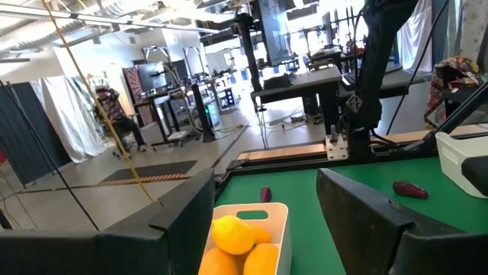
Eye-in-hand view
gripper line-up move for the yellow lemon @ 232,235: left: 2.9 centimeters, down: 19.0 centimeters
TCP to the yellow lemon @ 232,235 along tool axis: 18.5 centimeters
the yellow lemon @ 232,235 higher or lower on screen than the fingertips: lower
